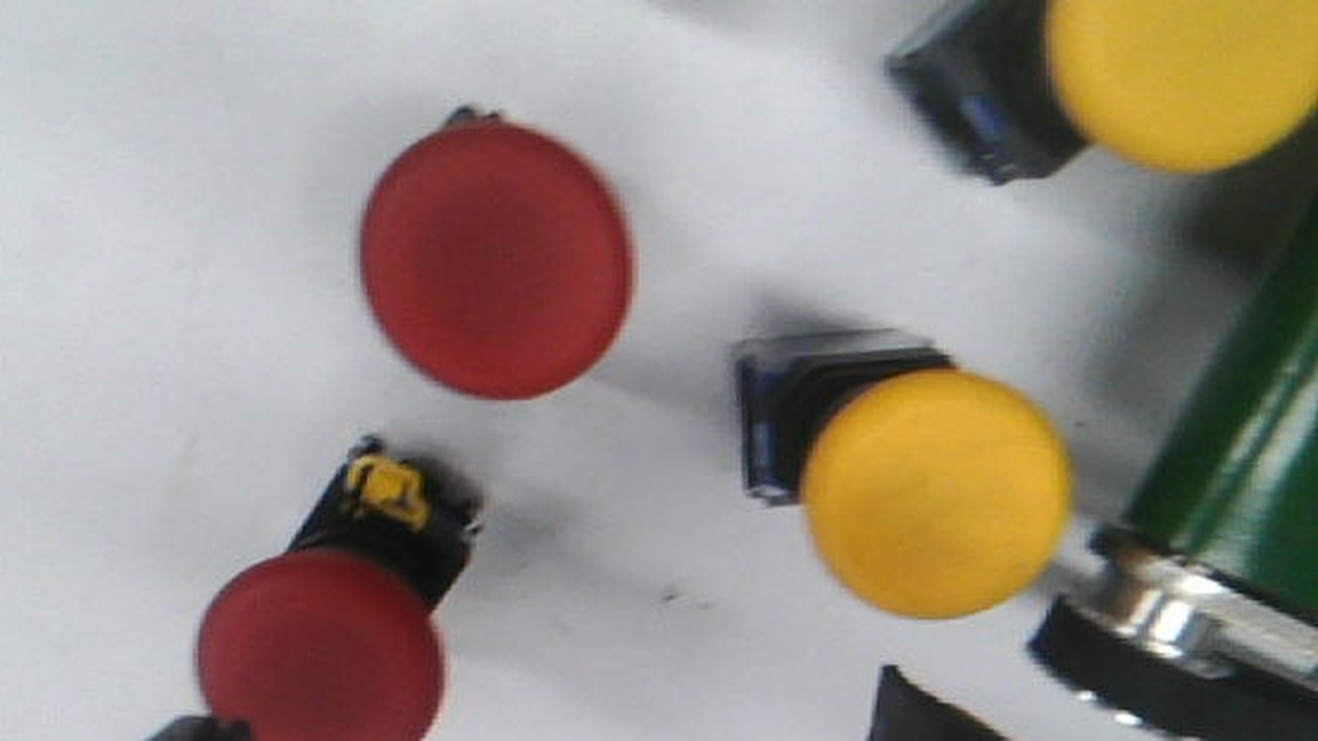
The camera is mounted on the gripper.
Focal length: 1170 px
Is the red button seen at [494, 244] small enough across to fit a 0.6 inches opening? Yes or no? -> no
How wide does the hand have to open to take the yellow button seen at [933, 489]? -> Something like 1.4 inches.
Tell me the distance from the viewpoint to the red button seen at [494, 244]. -> Its depth is about 6.3 inches.
what's the real distance the red button seen at [494, 244] to the yellow button seen at [933, 489] -> Around 2.8 inches.
